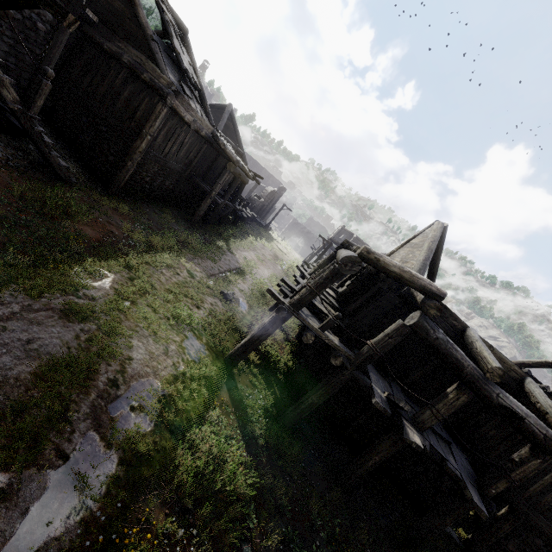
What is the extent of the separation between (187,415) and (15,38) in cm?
1191

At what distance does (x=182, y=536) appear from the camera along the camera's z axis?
169 inches

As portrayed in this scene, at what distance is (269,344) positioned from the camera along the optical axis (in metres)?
11.7

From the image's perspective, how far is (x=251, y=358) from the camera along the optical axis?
31.5 ft

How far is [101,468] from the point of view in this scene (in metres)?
3.96

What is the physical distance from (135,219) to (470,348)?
13.6 meters

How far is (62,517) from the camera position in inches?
130

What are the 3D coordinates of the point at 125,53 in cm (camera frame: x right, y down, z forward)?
(-642, -951, 1177)

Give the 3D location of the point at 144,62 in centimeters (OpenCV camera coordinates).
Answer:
(-562, -912, 1179)

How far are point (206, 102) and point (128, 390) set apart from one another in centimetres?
1656

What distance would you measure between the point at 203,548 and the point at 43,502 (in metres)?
2.48

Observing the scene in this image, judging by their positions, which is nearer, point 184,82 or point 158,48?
point 158,48

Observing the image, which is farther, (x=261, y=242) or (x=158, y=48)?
(x=261, y=242)

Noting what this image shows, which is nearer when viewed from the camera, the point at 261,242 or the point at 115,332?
the point at 115,332

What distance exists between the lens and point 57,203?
8508mm

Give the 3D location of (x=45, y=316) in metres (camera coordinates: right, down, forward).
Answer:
(-4.42, 0.77, 5.29)

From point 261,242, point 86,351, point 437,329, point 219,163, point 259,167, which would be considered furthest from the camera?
point 259,167

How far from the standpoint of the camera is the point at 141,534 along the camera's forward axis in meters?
3.86

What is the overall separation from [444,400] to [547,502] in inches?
244

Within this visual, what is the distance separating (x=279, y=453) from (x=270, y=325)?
10.7 feet

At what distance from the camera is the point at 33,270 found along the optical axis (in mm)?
6121

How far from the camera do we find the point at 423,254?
35.4ft

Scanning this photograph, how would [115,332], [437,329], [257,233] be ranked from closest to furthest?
[115,332] < [437,329] < [257,233]
